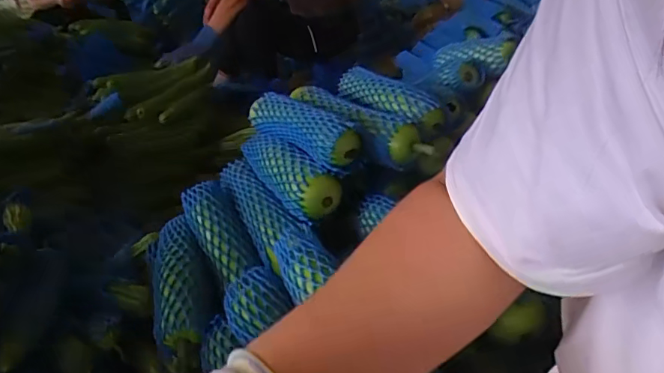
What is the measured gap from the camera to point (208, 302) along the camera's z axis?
1.896ft

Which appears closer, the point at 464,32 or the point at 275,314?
the point at 275,314

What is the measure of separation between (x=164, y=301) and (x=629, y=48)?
0.55 m

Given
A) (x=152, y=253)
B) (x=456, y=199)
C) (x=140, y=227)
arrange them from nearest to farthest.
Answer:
(x=456, y=199), (x=152, y=253), (x=140, y=227)

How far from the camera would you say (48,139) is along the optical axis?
1133 millimetres

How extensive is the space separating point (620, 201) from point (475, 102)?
580 mm

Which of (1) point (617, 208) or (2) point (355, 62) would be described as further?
(2) point (355, 62)

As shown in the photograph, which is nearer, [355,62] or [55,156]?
[55,156]

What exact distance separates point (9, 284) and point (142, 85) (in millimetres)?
858

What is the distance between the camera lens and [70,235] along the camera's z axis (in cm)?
83.6

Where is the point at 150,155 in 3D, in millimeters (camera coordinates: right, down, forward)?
(-480, -82, 1259)

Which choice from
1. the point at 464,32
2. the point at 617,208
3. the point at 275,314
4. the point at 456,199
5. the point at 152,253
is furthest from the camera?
the point at 464,32

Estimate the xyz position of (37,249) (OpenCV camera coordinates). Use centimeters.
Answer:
(-43.9, 9.4, 71.1)

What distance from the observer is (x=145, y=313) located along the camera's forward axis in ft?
2.11

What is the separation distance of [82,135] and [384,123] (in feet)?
2.97

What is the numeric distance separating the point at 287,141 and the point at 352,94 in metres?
0.16

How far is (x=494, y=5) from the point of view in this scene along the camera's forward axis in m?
1.23

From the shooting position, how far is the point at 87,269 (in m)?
0.73

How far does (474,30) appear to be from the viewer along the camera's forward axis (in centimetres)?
121.0

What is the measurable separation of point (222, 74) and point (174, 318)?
1.58 meters

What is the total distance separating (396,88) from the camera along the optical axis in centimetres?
69.2

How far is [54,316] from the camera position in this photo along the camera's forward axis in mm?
597

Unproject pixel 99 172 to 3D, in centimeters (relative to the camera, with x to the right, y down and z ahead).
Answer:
(-58.4, -3.5, 119.7)
